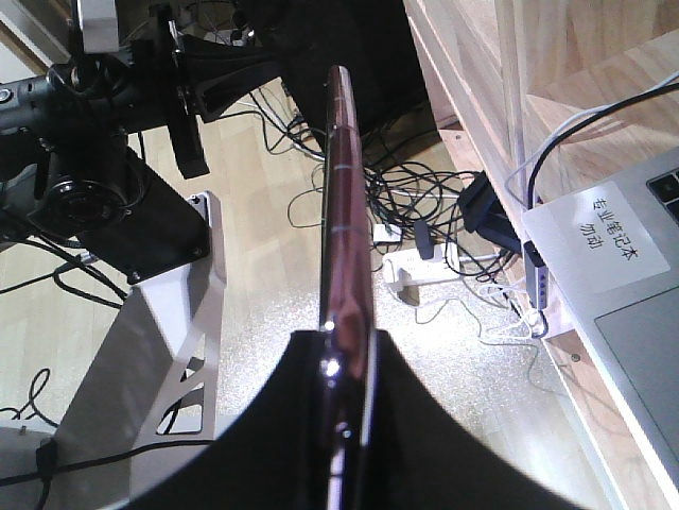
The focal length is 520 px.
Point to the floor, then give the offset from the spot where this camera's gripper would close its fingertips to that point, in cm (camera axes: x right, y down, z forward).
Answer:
(266,308), offset (-21.0, 17.1, 137.6)

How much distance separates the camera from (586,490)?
3.335ft

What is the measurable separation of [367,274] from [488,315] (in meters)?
1.228

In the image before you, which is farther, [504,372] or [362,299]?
[504,372]

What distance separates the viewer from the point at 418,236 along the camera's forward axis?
1399 mm

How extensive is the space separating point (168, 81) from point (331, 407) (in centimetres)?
35.1

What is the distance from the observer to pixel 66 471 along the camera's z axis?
477 mm

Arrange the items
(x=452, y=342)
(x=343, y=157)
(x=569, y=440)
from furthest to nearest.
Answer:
(x=452, y=342), (x=569, y=440), (x=343, y=157)

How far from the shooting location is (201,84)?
0.396 meters

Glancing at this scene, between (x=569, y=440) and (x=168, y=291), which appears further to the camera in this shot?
(x=569, y=440)

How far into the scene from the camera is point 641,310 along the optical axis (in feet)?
1.156

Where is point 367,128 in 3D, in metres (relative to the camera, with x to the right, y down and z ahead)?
(0.087, -0.348, 1.649)

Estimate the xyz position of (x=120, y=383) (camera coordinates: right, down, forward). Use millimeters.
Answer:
(-217, 143, 520)

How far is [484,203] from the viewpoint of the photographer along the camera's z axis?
119.4 centimetres

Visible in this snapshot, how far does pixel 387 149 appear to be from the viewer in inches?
64.98

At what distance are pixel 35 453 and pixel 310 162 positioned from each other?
1.362m

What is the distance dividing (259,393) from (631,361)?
326 mm

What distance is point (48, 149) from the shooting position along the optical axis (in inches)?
15.16
